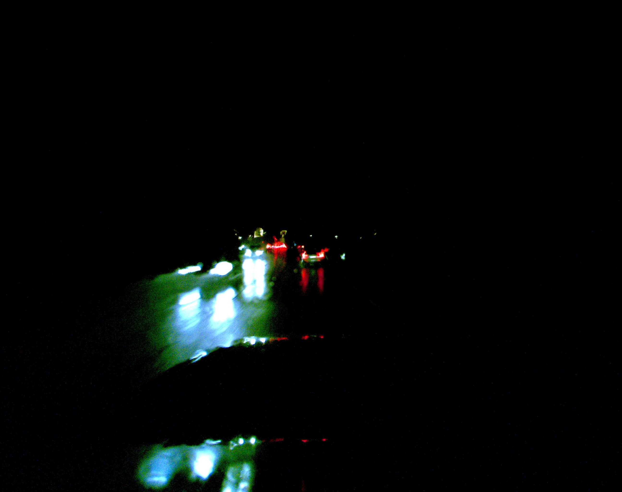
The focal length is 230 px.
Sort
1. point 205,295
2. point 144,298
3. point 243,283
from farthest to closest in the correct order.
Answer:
point 205,295 > point 243,283 > point 144,298

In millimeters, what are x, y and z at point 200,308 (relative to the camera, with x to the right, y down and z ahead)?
(-2968, 1634, 6033)

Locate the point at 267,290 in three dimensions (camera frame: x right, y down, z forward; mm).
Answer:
(-1744, 1645, 8518)

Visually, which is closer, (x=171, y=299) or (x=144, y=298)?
(x=171, y=299)

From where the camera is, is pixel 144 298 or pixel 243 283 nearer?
pixel 144 298

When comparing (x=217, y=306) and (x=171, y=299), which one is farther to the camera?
(x=171, y=299)

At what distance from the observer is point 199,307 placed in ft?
20.2

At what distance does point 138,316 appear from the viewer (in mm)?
5601

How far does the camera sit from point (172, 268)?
54.3ft

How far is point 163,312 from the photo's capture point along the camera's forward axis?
18.8 ft

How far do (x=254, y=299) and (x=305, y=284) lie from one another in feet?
37.2

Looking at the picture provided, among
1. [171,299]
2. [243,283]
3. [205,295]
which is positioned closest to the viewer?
[171,299]

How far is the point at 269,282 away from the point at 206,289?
9.99 feet

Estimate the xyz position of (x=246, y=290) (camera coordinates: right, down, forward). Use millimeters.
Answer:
(-2520, 1643, 8509)

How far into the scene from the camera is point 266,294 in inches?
303

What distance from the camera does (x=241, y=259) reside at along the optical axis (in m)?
12.5

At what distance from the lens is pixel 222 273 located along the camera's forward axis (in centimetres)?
1094

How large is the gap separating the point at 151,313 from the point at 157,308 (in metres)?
0.48

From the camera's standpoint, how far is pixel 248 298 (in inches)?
280

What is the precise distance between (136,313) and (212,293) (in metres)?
5.12

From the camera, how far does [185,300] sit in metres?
6.96

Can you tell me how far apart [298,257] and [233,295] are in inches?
420

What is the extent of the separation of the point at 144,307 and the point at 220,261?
486 cm
